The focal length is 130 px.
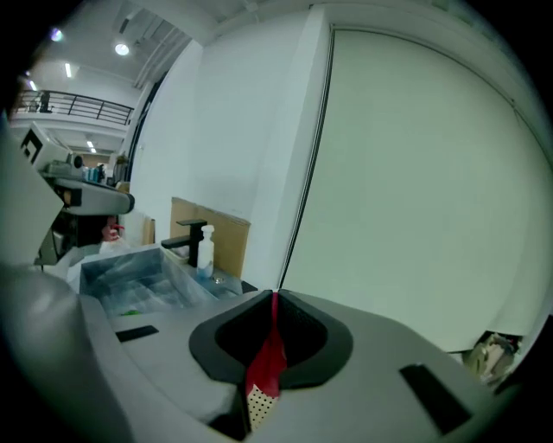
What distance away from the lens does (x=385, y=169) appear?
0.42 m

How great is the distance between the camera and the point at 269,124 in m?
0.41

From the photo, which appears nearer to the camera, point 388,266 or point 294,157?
point 294,157

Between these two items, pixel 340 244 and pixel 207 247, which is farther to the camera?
pixel 340 244

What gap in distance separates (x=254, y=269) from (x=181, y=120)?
3.639ft

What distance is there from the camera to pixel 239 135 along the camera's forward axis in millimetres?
468

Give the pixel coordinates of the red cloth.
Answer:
(269,366)

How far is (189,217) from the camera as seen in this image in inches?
22.58

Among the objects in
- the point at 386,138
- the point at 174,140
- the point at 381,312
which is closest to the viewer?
the point at 386,138

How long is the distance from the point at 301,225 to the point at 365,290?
1.383 feet

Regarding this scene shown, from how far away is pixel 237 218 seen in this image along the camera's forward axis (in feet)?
1.48

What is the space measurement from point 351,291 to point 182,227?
2.938ft

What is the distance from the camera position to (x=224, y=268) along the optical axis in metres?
0.48

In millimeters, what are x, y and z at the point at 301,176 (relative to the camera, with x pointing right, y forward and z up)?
(91, 480, 183)

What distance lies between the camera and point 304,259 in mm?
583

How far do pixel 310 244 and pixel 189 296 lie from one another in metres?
0.53

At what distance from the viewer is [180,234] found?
624 millimetres

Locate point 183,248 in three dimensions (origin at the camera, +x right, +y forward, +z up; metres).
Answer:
(-0.377, 0.454, -0.101)
